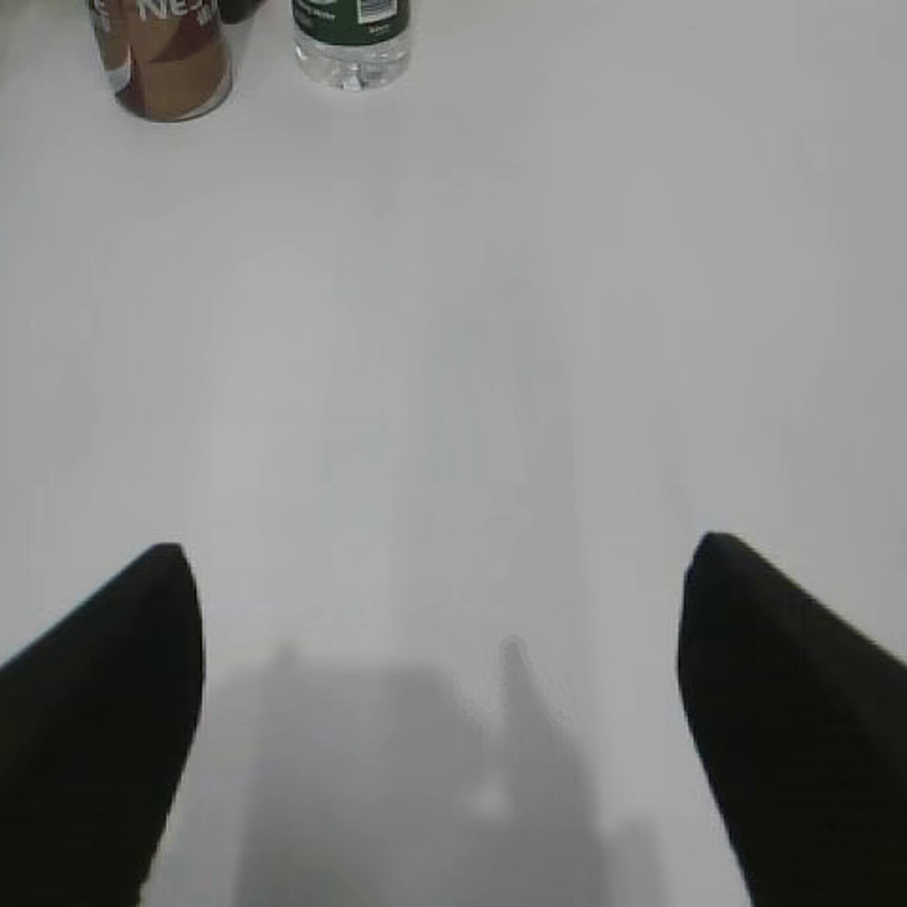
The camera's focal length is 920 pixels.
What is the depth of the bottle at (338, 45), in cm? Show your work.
Physical size: about 4.5 cm
Edges: (295, 45), (410, 45)
Apparent size = 410 - 295 = 115 px
Distance from the camera = focal length * physical size / apparent size = 920 * 4.5 / 115 = 36.0 cm
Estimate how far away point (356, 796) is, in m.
0.218
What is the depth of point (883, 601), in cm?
25.2
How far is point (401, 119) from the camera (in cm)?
36.8
